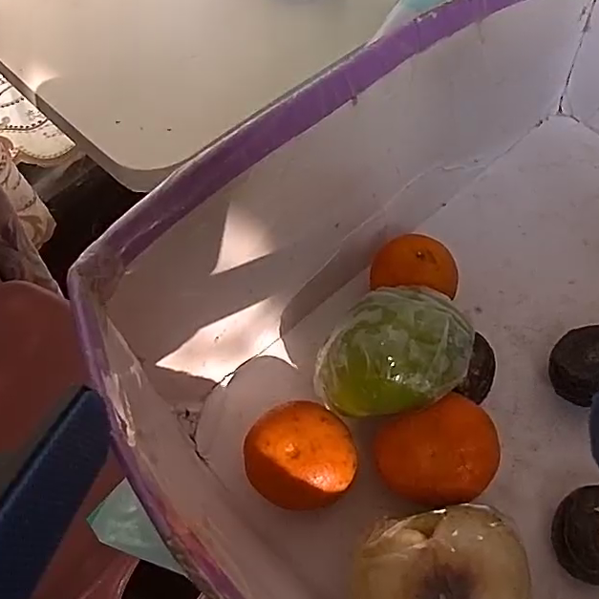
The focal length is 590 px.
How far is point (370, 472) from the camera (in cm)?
22.0
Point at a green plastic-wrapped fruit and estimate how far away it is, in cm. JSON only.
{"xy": [398, 353], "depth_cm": 19.9}
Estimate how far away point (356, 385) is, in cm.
20.2
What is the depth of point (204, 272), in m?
0.19
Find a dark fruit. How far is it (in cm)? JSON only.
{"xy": [589, 357], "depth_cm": 23.3}
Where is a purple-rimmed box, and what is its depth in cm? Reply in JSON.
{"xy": [584, 107], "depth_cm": 34.3}
